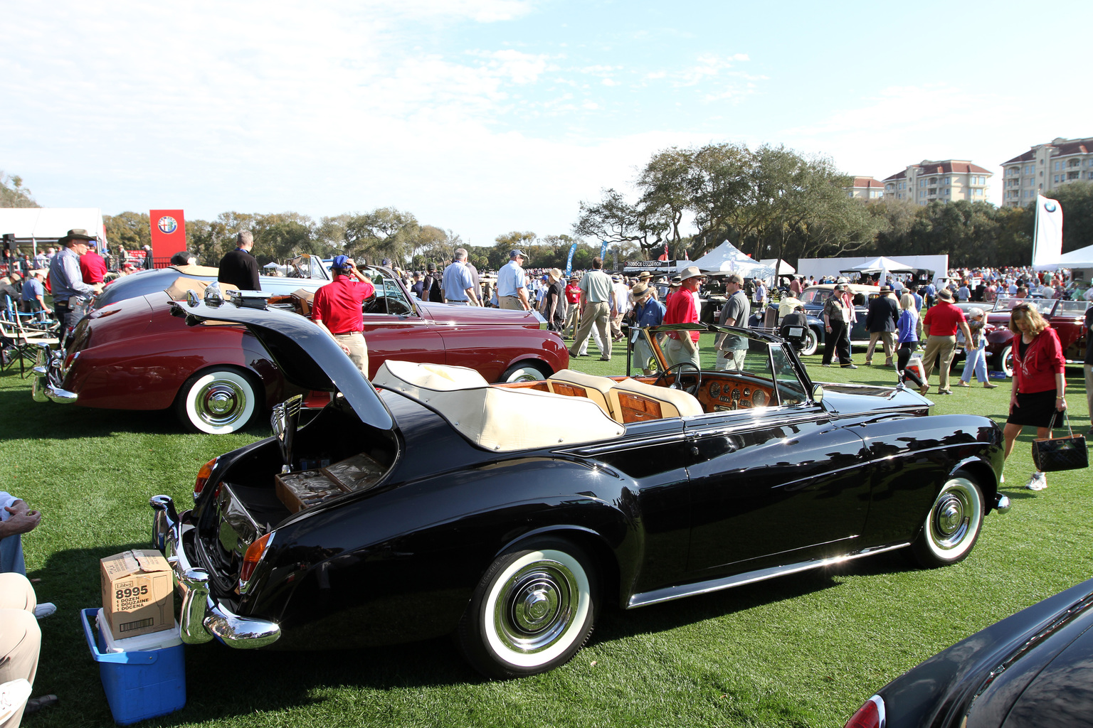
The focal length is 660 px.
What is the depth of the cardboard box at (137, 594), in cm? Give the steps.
Edges: (135, 549), (135, 636)
Physical size ≈ 32.6 cm
Size in the image = 636 − 549 = 87 px
Distance = focal length × physical size ÷ size in the image = 660 × 32.6 ÷ 87 = 247.3 cm
